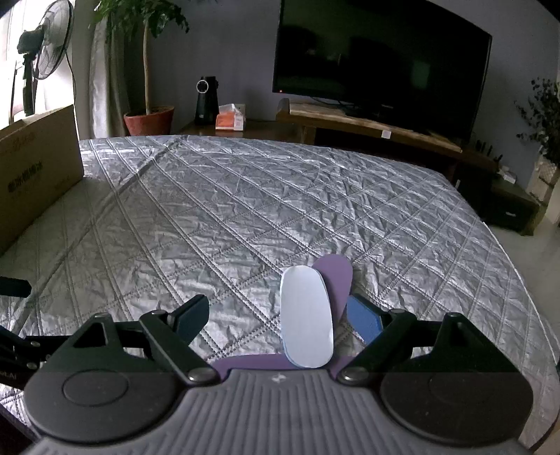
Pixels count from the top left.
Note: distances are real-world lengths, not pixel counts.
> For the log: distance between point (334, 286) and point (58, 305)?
Point (334, 286) and point (58, 305) sit about 28cm from each other.
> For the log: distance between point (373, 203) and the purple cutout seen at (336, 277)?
Point (373, 203) and the purple cutout seen at (336, 277) sit about 19cm from each other.
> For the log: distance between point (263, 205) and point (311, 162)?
Point (263, 205) and point (311, 162) sit about 19cm from each other.
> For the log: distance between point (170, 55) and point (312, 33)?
Point (170, 55) and point (312, 33) sit about 76cm from each other.
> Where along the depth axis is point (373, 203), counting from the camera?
From where the picture was taken, point (373, 203) is about 39cm away.
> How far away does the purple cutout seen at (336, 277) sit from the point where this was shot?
The depth at the purple cutout seen at (336, 277) is 25cm.
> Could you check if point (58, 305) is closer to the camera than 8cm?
nope
